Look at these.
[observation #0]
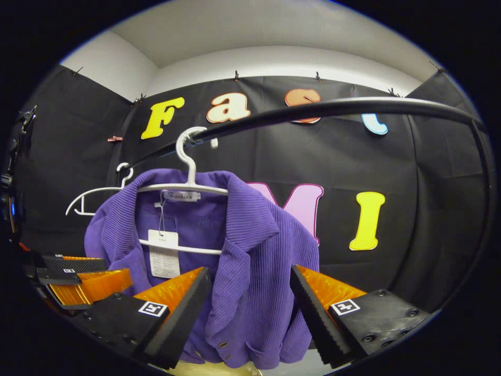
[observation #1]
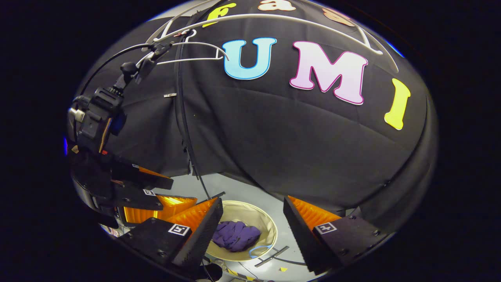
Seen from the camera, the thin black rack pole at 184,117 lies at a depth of 48 centimetres.
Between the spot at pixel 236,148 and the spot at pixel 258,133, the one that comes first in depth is the spot at pixel 258,133.
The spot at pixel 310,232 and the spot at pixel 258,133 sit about 61 centimetres from each other.
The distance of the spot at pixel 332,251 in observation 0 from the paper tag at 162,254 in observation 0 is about 61 centimetres.
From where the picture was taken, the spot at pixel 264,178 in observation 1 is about 79 centimetres away.
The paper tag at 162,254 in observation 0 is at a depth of 20 centimetres.
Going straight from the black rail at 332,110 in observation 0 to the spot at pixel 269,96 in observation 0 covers 78 centimetres.
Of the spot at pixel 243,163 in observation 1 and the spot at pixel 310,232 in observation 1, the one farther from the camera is the spot at pixel 243,163 in observation 1.
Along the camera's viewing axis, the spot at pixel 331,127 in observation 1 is 45 centimetres out.
